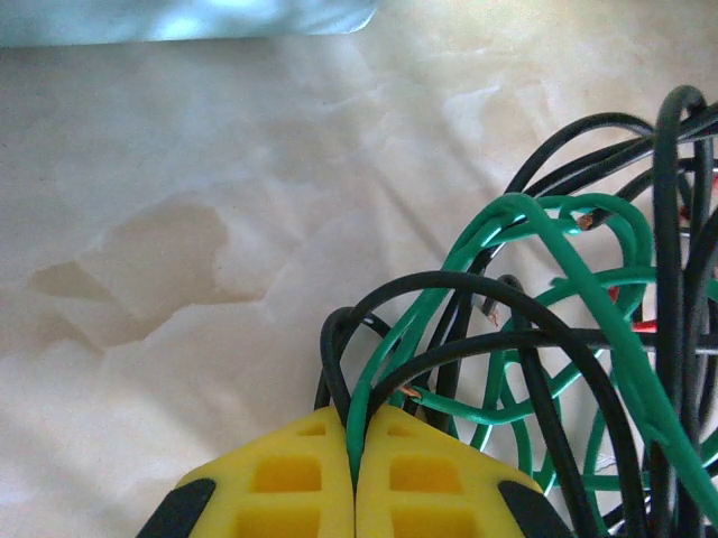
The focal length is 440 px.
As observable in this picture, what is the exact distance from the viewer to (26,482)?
0.08m

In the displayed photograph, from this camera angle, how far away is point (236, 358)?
0.324 feet

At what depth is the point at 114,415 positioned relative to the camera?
3.55 inches

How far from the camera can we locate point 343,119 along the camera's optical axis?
0.12 metres

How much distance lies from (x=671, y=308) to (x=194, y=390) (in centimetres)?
8.8

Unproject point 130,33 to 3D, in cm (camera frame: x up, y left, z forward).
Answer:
(5.2, 4.8, 9.5)

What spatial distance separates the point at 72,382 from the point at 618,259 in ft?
0.49

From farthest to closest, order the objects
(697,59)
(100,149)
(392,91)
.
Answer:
(697,59) > (392,91) > (100,149)

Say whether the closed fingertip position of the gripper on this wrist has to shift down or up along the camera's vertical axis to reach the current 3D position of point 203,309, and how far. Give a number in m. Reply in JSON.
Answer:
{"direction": "up", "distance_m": 0.026}

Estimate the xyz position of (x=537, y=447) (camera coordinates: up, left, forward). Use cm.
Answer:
(-4.7, -5.0, 11.8)

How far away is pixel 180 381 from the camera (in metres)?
0.10

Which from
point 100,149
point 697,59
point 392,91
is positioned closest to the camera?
point 100,149

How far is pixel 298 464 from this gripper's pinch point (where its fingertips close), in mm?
24

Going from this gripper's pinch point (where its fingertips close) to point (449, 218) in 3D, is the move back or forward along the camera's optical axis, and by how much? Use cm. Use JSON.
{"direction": "forward", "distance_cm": 2.7}

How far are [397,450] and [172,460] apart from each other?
0.05 metres

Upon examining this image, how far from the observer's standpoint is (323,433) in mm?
80

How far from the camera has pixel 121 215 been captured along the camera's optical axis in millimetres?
96

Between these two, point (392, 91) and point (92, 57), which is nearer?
point (92, 57)

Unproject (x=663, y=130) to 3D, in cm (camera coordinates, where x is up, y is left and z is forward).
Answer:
(2.2, -4.8, 6.8)

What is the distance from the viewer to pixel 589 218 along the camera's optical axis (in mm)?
90

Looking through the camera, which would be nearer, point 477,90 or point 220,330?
point 220,330

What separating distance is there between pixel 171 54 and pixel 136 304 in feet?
0.20

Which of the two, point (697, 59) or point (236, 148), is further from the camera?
point (697, 59)

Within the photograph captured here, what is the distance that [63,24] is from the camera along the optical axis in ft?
0.29

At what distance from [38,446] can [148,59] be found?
3.43 inches

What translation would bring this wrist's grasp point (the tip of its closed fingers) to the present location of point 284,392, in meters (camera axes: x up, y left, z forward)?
(0.007, 0.016, 0.007)

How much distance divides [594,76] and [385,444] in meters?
0.14
